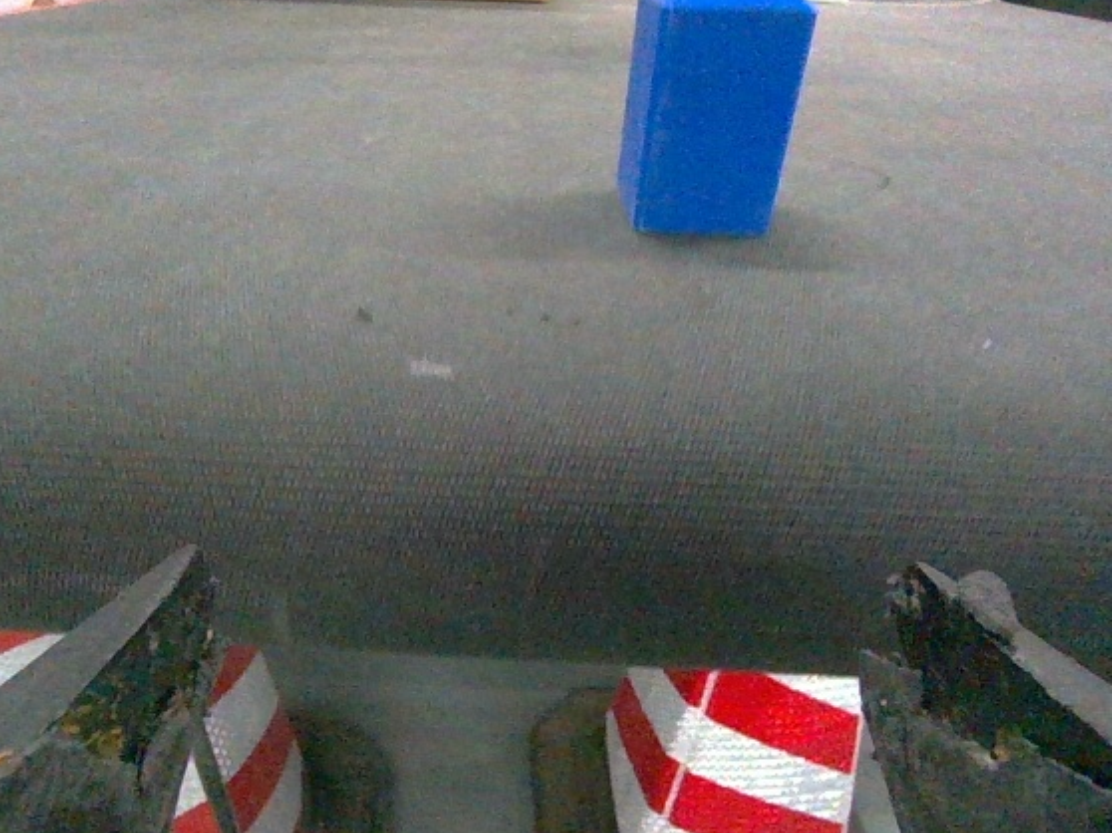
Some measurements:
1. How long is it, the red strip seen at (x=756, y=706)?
0.127 m
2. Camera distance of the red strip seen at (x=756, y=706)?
0.659 m
